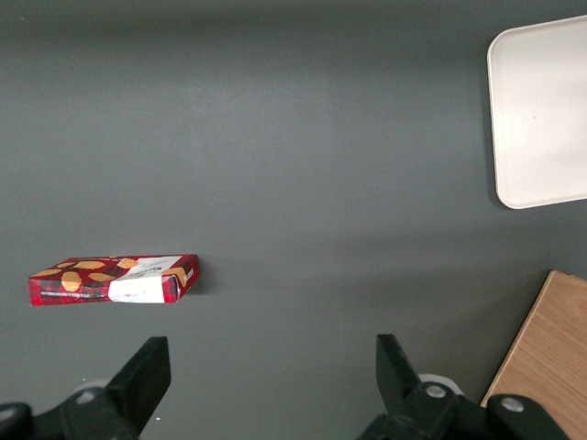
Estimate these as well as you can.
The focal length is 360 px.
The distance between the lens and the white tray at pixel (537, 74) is 20.7 inches.
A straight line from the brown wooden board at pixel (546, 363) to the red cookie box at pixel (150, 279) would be 22.4 inches long.
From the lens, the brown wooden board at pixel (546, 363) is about 20.2 inches away.
